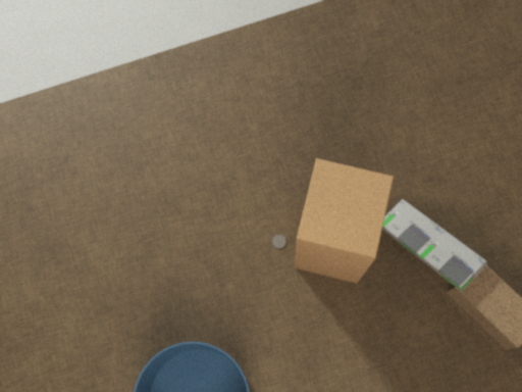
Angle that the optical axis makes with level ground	76 deg
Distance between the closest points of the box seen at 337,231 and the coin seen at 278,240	0.02 metres
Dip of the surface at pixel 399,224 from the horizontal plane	24 deg
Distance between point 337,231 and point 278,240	0.22 metres
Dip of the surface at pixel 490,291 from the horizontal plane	0 deg
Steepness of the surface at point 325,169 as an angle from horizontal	0 deg
